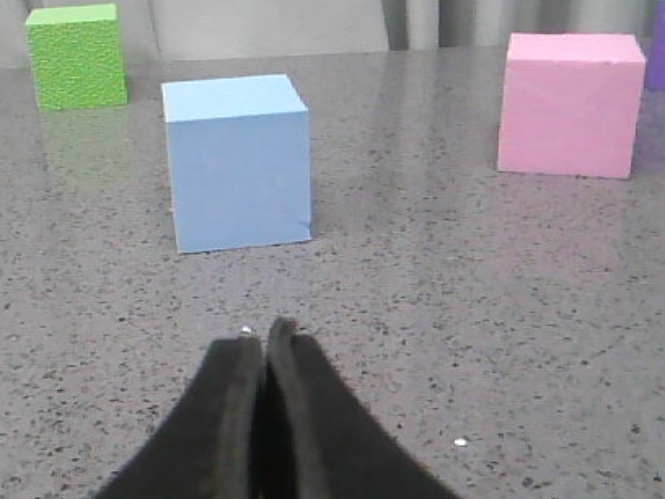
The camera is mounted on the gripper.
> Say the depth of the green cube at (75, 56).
approximately 52.2 cm
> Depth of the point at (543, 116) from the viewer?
approximately 40.5 cm
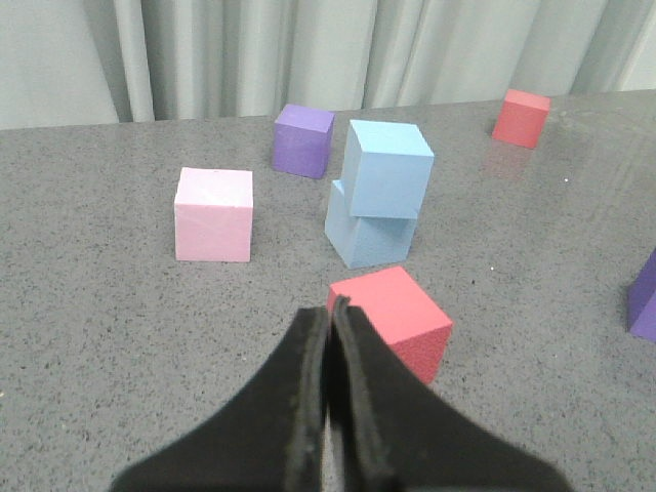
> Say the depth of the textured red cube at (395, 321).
approximately 32.0 cm
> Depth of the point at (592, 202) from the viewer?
approximately 61.7 cm
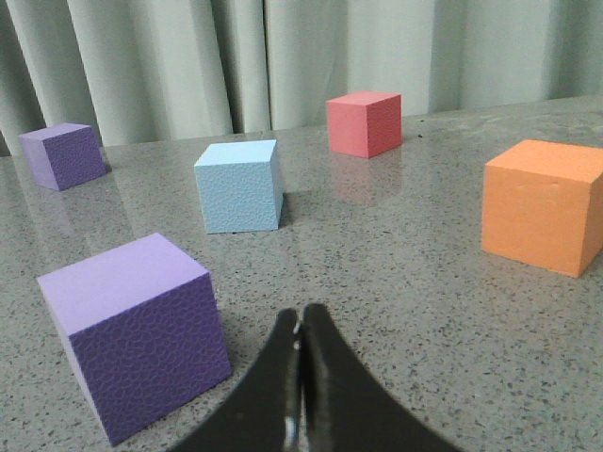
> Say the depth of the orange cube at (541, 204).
approximately 27.3 cm
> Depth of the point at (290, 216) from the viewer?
approximately 40.3 cm
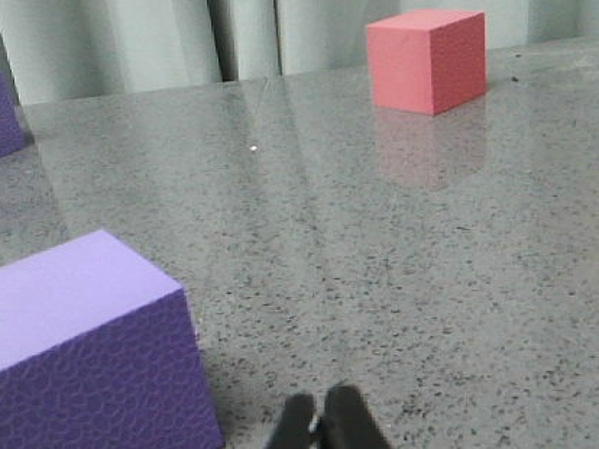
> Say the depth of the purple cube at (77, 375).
approximately 19.2 cm
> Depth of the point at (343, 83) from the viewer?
approximately 61.9 cm
